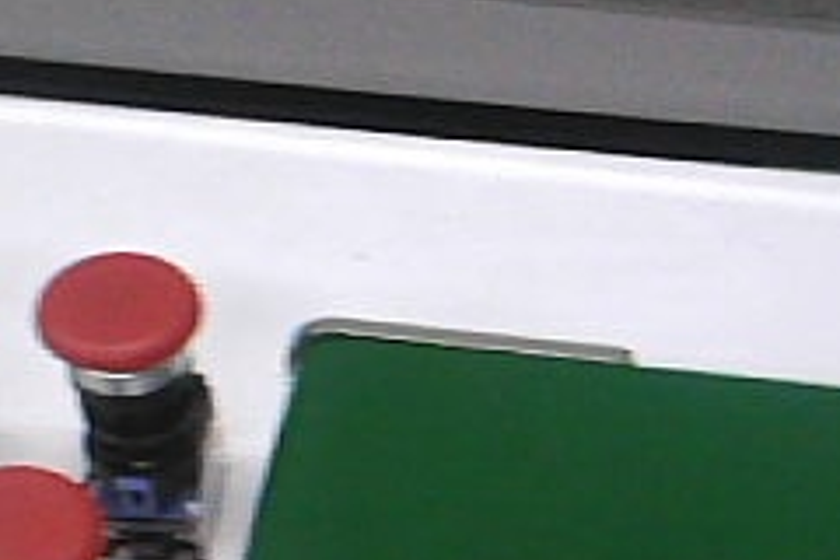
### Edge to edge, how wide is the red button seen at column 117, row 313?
1.4 inches

